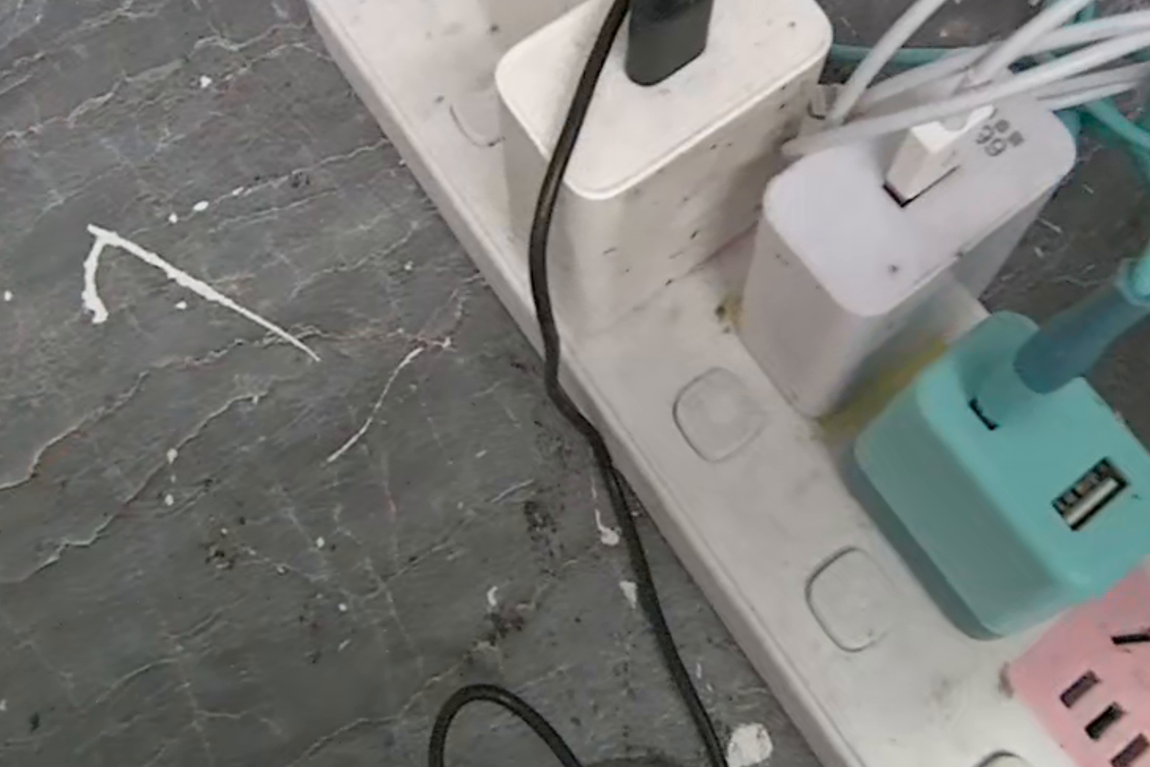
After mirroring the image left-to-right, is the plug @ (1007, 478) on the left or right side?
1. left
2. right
1

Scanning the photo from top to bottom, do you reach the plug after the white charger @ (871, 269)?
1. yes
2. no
1

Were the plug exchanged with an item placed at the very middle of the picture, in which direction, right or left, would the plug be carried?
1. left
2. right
1

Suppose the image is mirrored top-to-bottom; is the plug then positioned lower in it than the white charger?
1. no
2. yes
1

